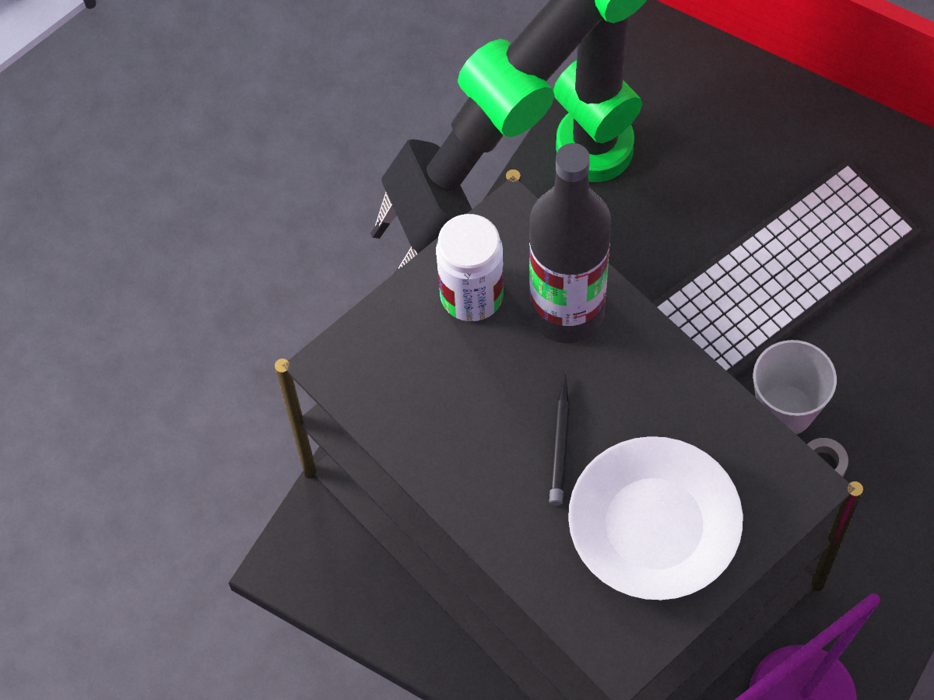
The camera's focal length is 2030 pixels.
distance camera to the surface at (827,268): 8 ft
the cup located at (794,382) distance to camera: 8 ft
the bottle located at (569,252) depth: 6 ft
